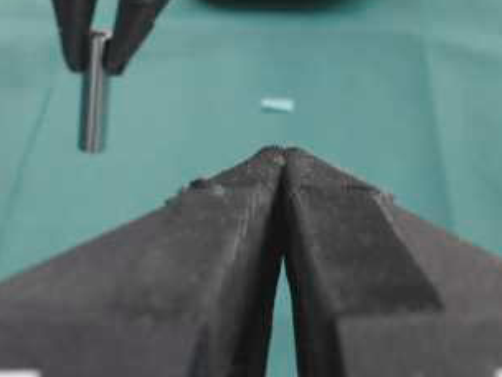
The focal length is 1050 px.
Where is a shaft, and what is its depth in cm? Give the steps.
Pixel: (93, 91)
Edges: (91, 153), (98, 30)
Size in the image = sqrt((98 - 91)^2 + (153 - 30)^2) = 123 px
Actual size: about 4.1 cm
Depth = focal length * actual size / size in the image = 1050 * 4.1 / 123 = 35.0 cm
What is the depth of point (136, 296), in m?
0.068
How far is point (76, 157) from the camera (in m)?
0.572
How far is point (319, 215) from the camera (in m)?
0.091
